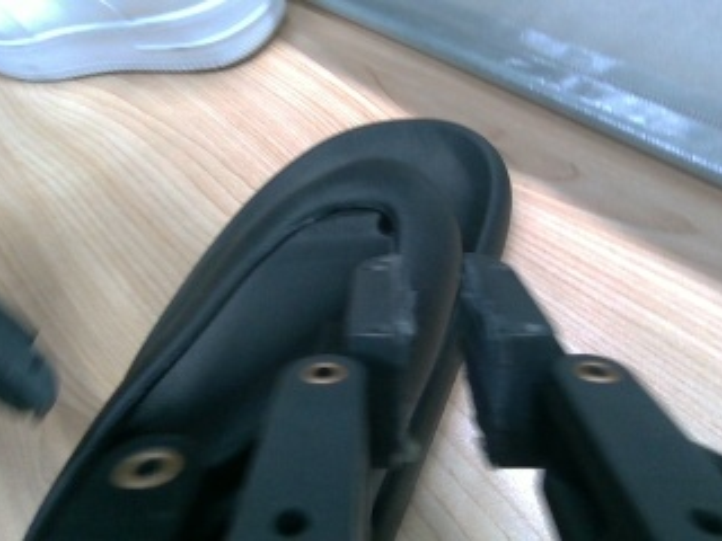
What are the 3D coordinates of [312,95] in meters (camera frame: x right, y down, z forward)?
(-0.027, -0.099, 0.280)

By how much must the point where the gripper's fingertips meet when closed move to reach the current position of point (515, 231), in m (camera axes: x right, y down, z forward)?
(0.048, -0.023, 0.086)

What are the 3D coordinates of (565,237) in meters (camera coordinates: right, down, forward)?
(0.081, -0.013, 0.190)

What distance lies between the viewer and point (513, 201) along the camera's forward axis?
0.674 ft

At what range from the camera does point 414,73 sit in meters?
0.269

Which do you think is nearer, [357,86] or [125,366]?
[125,366]

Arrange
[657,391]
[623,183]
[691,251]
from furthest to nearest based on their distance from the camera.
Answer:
[623,183] > [691,251] > [657,391]

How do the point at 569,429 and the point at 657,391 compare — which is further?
the point at 657,391

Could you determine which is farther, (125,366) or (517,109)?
(517,109)

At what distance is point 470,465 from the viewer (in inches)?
6.08

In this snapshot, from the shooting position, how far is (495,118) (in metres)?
0.236

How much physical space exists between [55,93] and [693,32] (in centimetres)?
39.2

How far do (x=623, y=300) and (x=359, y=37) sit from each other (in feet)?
0.735

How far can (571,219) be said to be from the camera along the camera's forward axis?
0.194m

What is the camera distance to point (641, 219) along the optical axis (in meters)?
0.186

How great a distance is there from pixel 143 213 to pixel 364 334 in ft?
0.715

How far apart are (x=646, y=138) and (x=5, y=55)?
40.9 cm

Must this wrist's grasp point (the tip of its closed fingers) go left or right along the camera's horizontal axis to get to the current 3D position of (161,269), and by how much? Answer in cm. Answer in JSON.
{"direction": "left", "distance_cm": 10.9}

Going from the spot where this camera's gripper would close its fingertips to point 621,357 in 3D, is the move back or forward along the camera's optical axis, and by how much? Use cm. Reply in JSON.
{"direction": "forward", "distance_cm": 4.8}

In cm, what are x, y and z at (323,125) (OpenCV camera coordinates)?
(-1.9, -7.8, 26.4)

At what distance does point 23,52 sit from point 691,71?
0.407m

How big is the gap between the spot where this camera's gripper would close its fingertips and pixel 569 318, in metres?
0.085

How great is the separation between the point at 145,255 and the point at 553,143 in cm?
19.9

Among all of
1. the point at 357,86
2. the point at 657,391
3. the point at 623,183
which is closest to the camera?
the point at 657,391

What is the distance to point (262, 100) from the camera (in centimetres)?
28.9

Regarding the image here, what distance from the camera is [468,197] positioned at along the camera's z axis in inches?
7.75

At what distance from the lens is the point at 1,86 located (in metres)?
0.373
